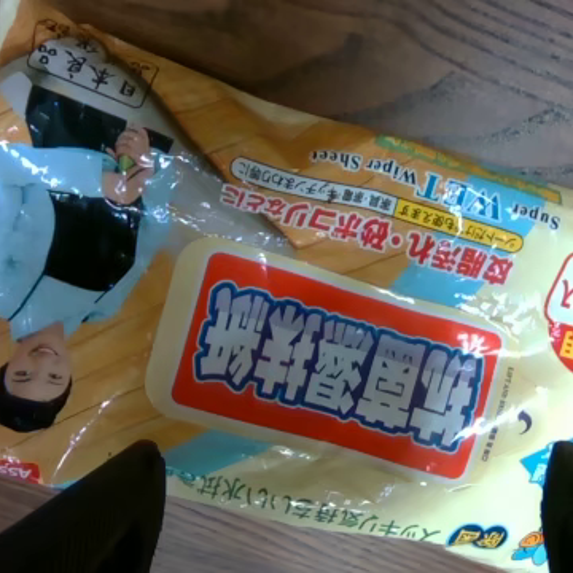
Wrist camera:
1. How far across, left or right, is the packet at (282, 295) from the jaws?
0.016 meters left
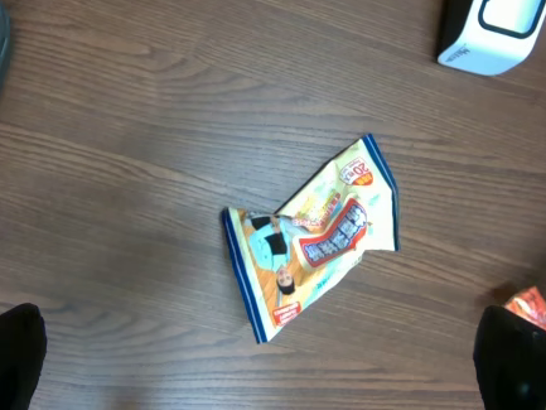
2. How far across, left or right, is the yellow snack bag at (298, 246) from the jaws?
0.045 meters right
